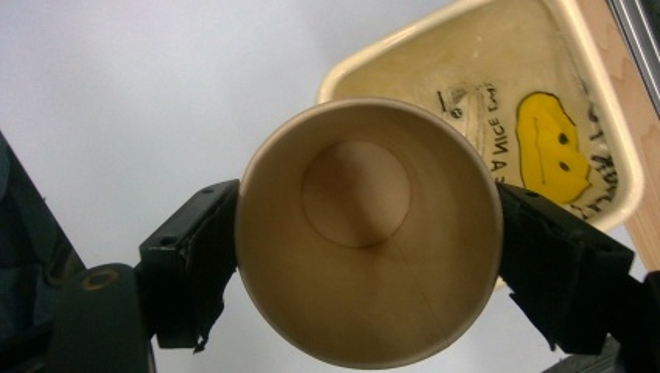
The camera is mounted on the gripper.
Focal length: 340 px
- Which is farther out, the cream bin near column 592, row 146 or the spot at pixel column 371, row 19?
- The spot at pixel column 371, row 19
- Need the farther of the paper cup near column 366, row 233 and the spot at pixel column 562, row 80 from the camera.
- The spot at pixel column 562, row 80
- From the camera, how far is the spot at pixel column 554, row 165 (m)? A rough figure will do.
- Roughly 0.25 meters
